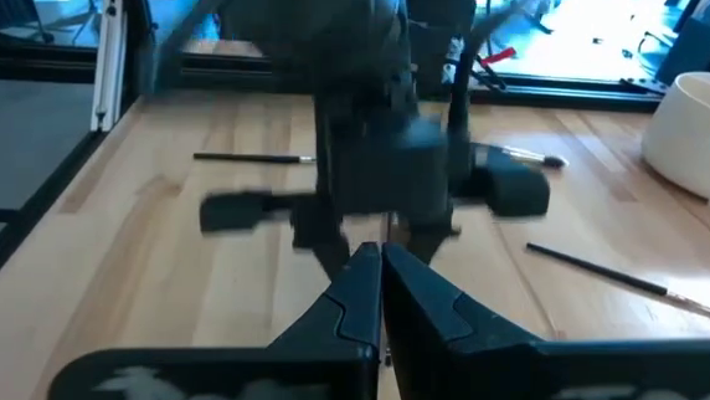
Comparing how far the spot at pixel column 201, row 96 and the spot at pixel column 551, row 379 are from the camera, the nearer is the spot at pixel column 551, row 379.
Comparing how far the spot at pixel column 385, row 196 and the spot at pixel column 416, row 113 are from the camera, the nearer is the spot at pixel column 385, row 196.
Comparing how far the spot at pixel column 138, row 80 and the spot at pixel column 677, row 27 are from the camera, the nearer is the spot at pixel column 138, row 80.
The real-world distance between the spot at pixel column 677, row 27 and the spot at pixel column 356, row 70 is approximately 454.4 centimeters.
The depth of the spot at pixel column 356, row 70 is 18.8 centimeters.
